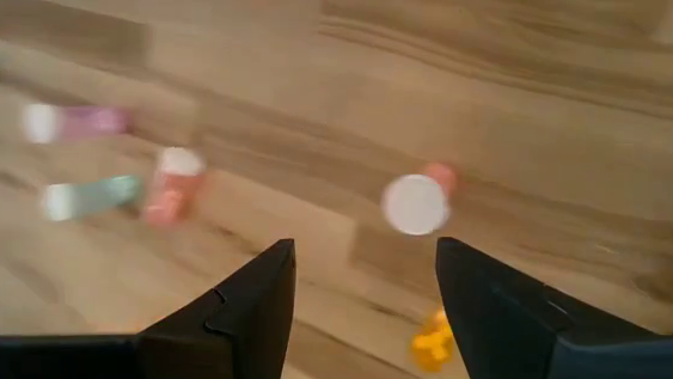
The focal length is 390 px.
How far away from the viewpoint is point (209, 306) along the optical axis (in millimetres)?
66

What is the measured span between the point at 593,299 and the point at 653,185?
0.066 meters

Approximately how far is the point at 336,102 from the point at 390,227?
8.5 cm

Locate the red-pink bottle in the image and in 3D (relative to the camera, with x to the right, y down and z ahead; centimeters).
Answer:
[414,202], at (3.5, 0.6, 17.3)

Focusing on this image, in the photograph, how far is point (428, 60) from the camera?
215 mm

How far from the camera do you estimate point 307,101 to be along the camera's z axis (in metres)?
0.247

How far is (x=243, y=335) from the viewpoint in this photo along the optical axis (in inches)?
2.38

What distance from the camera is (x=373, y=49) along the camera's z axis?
22.5cm

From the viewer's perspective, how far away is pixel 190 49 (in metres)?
0.273

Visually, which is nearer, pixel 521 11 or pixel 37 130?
pixel 521 11

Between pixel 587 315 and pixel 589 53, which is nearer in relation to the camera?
pixel 587 315

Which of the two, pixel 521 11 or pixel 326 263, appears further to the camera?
pixel 326 263

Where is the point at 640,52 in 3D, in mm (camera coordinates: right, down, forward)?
(142, -64, 179)

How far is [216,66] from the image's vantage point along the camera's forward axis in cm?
26.8

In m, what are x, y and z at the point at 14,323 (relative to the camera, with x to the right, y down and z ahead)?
(-0.375, 0.156, 0.445)

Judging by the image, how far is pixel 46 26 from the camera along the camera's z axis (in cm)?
32.7

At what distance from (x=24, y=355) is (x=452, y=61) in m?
0.215

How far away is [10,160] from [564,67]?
0.488 meters
